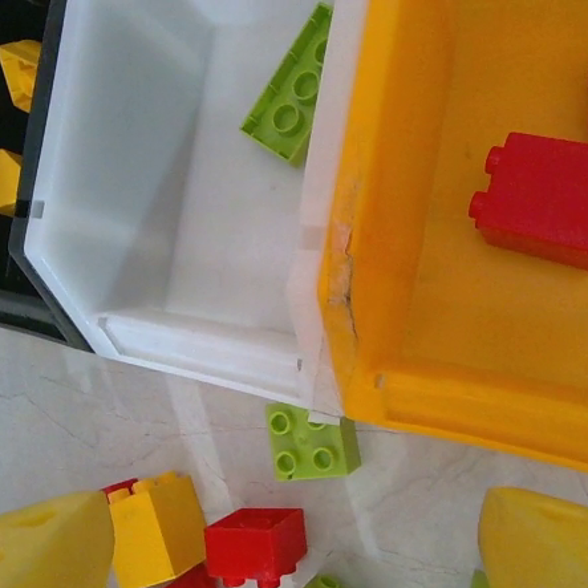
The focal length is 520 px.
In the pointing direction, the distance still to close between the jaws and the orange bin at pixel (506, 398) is 6.1 cm.
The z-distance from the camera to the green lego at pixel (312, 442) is 20.8 cm.
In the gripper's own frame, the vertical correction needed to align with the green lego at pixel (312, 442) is 6.3 cm down.
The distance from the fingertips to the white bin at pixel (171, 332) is 12.8 cm.
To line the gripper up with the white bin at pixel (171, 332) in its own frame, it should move 4.7 cm to the left and 2.4 cm down.
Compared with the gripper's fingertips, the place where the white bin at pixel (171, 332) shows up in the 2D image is higher.
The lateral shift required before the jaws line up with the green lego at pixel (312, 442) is 0.9 cm to the right.
